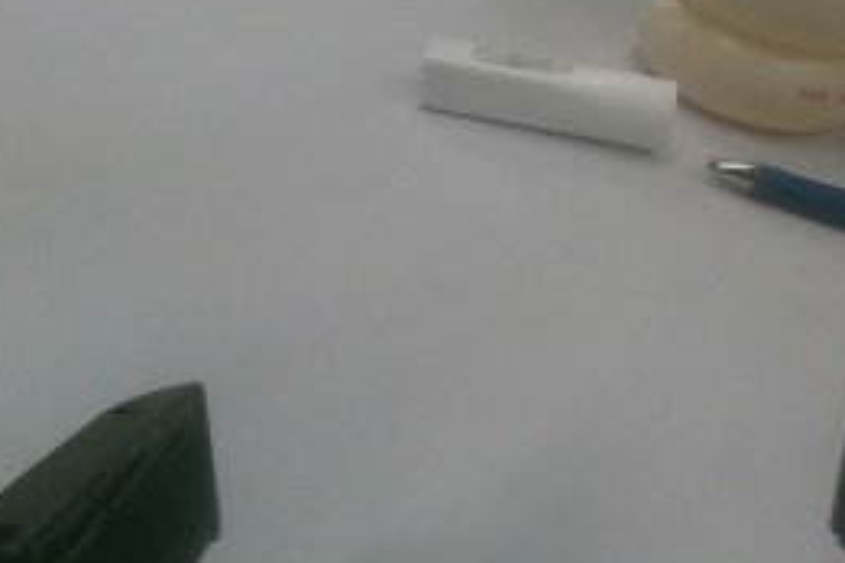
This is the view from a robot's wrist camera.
What's the actual width across the white tube at column 496, row 85 in cm? Roughly is fine.
Answer:
Approx. 2 centimeters
How much does the white tube at column 496, row 85 measure along its longest side in cm? Roughly is fine.
Answer:
Approx. 9 centimeters
Compute the depth of the white tube at column 496, row 85 in camera coordinates. Use cm. Roughly is fine.
Answer:
Approx. 24 centimeters
Estimate, in the real 3D scene, the distance from the pen at column 807, row 198 to the white tube at column 496, row 85. Use cm. Roughly is fine.
Answer:
Approx. 11 centimeters
what is distance of the pen to the camera
Use cm. Roughly is fine.
Answer:
Approx. 24 centimeters
